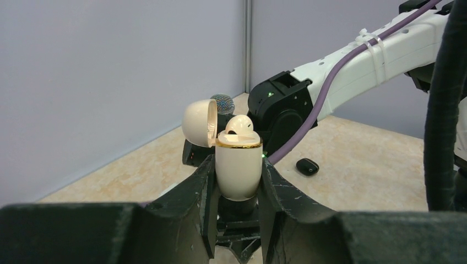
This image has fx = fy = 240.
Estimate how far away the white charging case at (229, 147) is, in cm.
11.1
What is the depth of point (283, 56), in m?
0.96
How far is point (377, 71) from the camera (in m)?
0.28
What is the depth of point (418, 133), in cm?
78.6
